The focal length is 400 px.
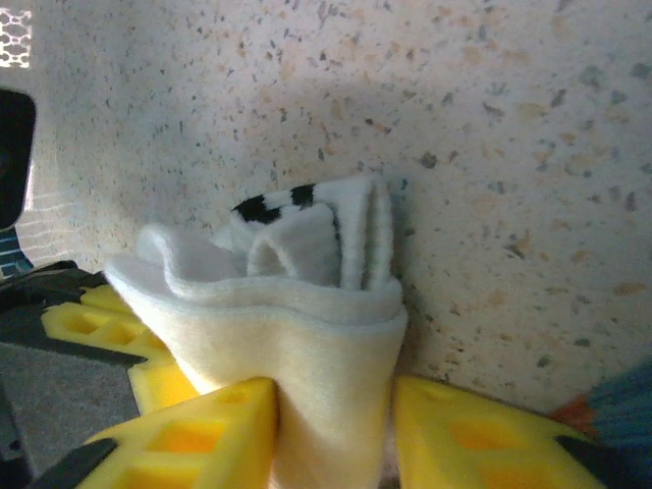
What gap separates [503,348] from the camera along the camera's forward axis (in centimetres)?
8.0

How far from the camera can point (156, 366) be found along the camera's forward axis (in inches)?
3.70

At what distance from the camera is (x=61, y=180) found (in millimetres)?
288

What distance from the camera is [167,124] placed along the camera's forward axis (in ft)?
0.51

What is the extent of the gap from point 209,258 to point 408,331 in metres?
0.05

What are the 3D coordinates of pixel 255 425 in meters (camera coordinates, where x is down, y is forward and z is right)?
(0.033, 0.074, -0.013)

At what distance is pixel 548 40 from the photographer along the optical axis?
0.205 ft

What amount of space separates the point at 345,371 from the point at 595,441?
0.152ft

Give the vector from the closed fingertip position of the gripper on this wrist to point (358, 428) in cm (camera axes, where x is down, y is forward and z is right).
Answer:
(0.5, -0.6, 0.5)

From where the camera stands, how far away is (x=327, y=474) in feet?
0.30

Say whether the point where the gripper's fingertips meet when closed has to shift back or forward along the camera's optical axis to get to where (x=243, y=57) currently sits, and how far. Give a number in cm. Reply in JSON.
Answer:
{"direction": "forward", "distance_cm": 2.2}

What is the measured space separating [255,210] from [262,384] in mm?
41

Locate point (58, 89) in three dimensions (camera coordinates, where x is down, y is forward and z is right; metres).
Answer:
(-0.098, 0.243, -0.165)

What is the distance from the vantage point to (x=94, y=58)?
0.19 m

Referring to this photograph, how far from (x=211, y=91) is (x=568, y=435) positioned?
0.13m

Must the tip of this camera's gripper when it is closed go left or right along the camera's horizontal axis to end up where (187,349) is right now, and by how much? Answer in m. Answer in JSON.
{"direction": "left", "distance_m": 0.032}

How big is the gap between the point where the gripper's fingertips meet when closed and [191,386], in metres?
0.04

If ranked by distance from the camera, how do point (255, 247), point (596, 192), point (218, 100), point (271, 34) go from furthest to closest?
point (218, 100) → point (271, 34) → point (255, 247) → point (596, 192)

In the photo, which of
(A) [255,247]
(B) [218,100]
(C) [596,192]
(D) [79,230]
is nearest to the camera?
(C) [596,192]

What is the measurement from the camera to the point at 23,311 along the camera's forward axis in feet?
0.37

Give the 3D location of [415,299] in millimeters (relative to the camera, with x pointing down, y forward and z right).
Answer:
(12, 93, 20)

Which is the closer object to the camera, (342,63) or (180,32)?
(342,63)

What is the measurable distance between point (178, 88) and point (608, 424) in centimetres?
15.5

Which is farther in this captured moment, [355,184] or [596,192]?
[355,184]

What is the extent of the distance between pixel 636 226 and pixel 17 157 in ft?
0.52

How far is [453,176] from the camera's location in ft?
0.26

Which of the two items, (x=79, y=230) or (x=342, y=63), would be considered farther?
(x=79, y=230)
